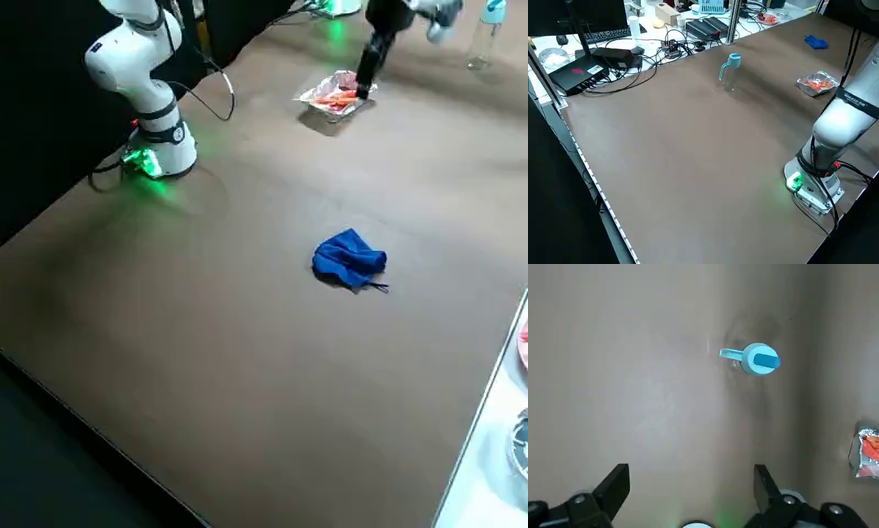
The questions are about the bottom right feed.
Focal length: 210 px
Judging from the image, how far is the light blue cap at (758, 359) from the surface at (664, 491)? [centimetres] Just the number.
52.0

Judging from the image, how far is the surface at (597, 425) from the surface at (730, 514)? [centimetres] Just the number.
51.3

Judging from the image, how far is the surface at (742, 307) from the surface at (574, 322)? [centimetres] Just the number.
45.1

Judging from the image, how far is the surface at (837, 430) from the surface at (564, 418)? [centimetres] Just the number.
82.6

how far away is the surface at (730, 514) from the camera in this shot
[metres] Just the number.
0.707

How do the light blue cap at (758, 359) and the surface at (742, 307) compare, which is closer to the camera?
light blue cap at (758, 359)

